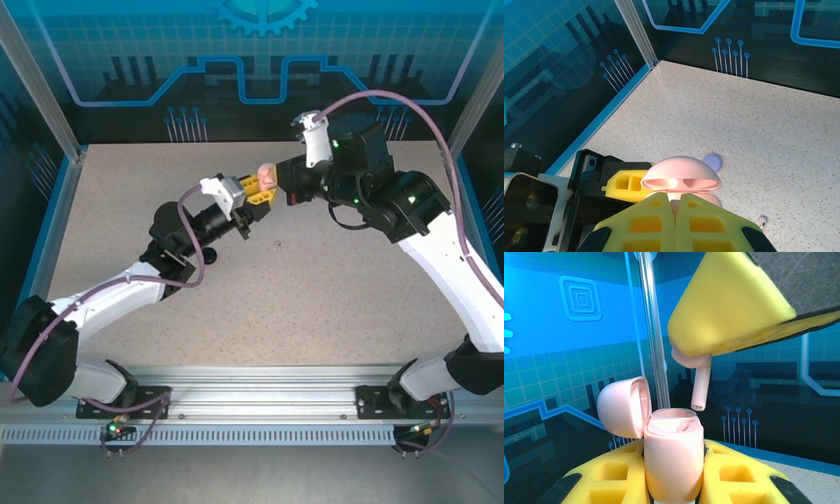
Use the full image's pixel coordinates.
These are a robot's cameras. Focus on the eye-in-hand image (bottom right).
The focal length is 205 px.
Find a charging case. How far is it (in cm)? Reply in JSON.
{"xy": [672, 462], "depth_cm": 6.5}
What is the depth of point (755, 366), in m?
0.64
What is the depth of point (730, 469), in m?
0.07
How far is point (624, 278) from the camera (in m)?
0.70
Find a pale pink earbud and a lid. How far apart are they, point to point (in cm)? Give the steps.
Pale pink earbud: pixel (699, 386), depth ≈ 8.4 cm
Lid: pixel (622, 406), depth ≈ 7.7 cm
Gap in the image plane ≈ 3.1 cm
Depth gap = 8.4 - 7.7 = 0.7 cm
Straight-line distance = sqrt(gap in the image plane^2 + depth gap^2) = sqrt(3.1^2 + 0.7^2) = 3.2 cm
